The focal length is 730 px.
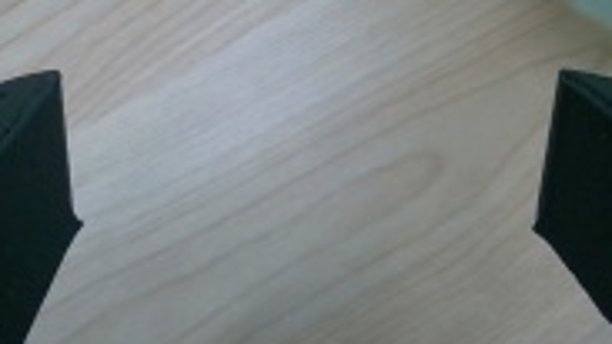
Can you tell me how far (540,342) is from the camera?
13.3 centimetres

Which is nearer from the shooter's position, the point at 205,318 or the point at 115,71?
the point at 205,318

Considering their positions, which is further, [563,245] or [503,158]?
[503,158]

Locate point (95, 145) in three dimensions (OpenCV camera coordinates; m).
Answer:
(-0.043, -0.006, 0.145)

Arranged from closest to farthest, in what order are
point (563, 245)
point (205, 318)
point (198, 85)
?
point (563, 245), point (205, 318), point (198, 85)

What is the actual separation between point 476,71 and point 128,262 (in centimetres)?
8.3

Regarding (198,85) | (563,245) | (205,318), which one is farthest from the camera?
(198,85)

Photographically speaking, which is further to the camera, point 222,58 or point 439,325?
point 222,58

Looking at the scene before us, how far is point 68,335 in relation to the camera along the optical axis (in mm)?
129

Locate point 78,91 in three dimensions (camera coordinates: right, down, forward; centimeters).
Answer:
(-4.9, -1.7, 15.1)

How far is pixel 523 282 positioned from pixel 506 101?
0.039 metres

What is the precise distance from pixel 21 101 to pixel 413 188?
0.266 feet

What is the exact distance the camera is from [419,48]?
160 mm

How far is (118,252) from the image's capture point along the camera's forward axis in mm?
136

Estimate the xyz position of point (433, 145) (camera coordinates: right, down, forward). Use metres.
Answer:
(0.025, -0.006, 0.149)

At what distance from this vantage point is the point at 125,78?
153mm

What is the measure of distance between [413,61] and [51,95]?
8.8 cm

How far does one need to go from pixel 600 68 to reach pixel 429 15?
38 millimetres

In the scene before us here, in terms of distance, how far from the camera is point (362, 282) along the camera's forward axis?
13.6 cm

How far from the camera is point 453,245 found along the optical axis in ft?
0.461

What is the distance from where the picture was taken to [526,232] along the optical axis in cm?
14.2

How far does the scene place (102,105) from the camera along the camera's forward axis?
149 millimetres

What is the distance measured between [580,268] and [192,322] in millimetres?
67
